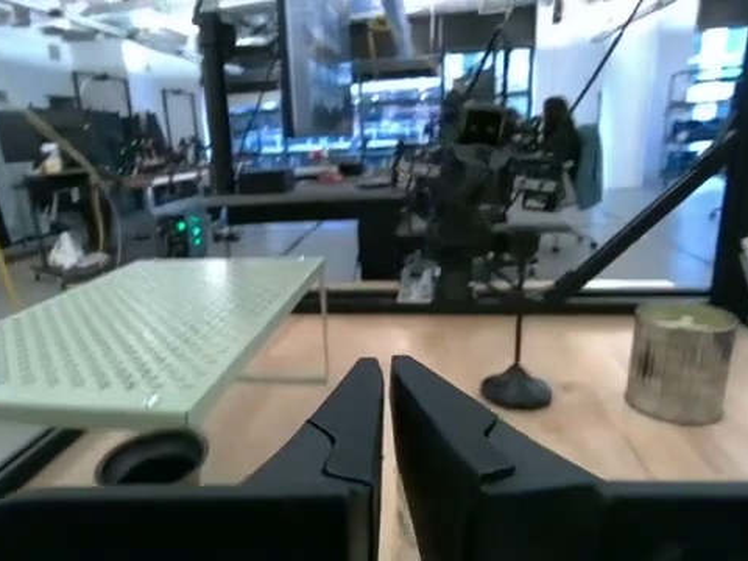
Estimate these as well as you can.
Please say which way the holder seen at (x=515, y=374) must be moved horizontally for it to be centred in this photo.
Left
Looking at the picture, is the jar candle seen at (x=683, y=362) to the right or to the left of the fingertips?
Right
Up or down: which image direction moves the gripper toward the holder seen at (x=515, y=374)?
Down
